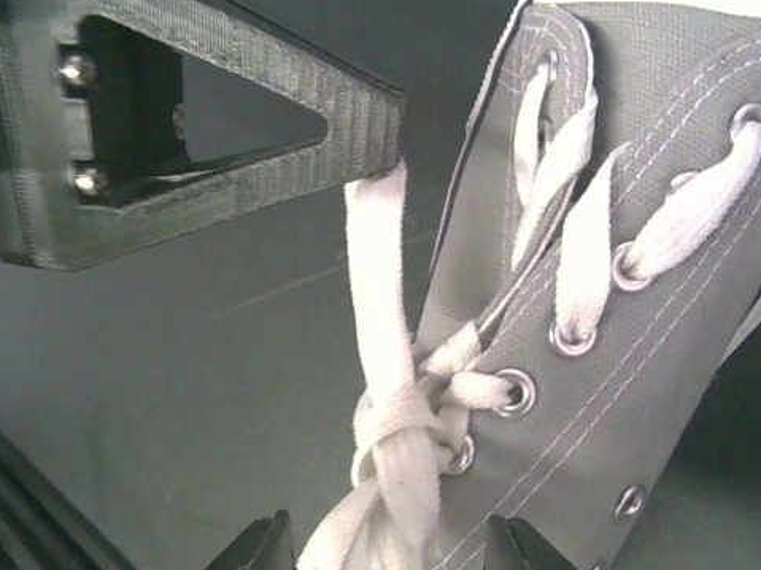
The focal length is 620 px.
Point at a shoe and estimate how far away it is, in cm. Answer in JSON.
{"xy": [676, 132], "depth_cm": 11.3}
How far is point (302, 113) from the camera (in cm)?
23.3
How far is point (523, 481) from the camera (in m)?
0.118
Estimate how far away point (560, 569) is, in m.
0.072
